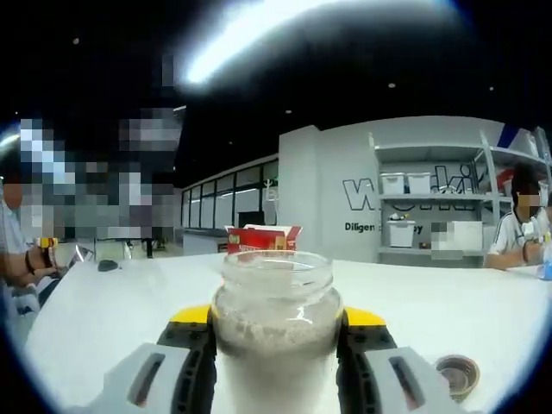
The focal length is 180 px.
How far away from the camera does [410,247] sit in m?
1.520

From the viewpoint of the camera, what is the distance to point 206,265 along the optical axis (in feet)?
2.482

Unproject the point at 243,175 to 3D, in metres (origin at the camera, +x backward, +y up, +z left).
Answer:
(-4.658, 1.279, 0.912)

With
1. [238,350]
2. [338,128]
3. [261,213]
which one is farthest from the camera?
[261,213]

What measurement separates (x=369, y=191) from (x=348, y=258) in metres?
1.025

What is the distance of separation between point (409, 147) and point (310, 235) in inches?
71.74

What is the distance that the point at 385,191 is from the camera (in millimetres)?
1705

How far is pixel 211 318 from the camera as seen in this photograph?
9.4 cm

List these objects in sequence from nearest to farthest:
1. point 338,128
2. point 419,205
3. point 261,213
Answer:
point 419,205 → point 338,128 → point 261,213

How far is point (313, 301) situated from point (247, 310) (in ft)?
0.104

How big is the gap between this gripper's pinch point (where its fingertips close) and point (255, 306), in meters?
0.058

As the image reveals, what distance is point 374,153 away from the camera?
168.1cm

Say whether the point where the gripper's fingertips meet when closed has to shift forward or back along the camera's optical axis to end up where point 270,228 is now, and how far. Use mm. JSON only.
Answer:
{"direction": "forward", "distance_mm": 398}

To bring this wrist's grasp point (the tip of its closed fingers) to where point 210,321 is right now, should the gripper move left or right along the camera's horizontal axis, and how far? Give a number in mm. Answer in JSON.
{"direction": "left", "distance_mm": 50}

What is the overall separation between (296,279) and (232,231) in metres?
0.535

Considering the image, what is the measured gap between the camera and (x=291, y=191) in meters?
2.861

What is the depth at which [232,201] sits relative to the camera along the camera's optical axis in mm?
4777

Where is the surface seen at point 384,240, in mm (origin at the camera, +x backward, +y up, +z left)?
(-2127, -220, -1413)

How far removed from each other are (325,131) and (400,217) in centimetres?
191.5

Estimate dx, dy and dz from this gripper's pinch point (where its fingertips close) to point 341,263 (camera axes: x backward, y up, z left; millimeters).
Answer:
(-734, -145, -305)

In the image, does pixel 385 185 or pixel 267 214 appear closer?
pixel 385 185

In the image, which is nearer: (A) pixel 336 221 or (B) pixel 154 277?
(B) pixel 154 277

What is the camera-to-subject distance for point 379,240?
1.771m

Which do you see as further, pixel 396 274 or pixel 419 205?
pixel 419 205

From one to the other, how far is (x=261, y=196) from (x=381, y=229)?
2813 millimetres

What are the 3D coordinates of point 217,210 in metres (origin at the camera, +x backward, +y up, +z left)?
(-5.113, 0.374, 1.759)

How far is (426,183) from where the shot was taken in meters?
1.397
